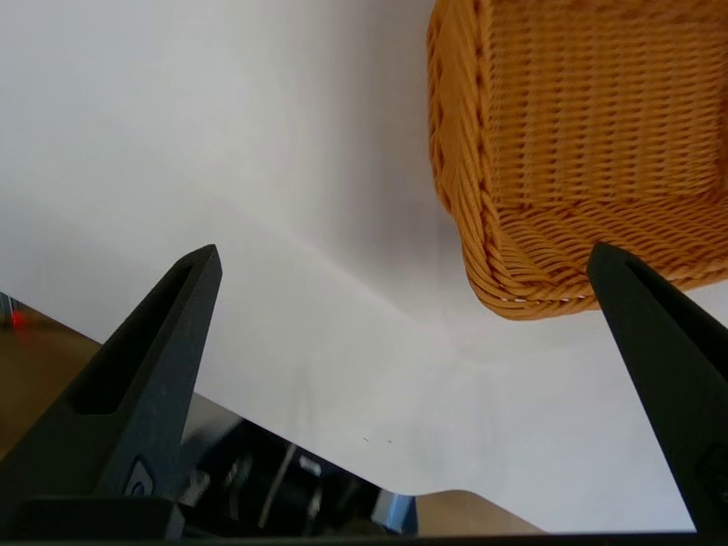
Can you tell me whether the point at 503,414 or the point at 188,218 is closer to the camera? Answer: the point at 188,218
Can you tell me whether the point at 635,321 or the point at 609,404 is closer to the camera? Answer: the point at 635,321
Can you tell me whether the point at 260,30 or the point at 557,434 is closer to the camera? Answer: the point at 260,30
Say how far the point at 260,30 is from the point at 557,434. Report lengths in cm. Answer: approximately 31.9 cm
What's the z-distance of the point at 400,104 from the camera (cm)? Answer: approximately 25.7 cm
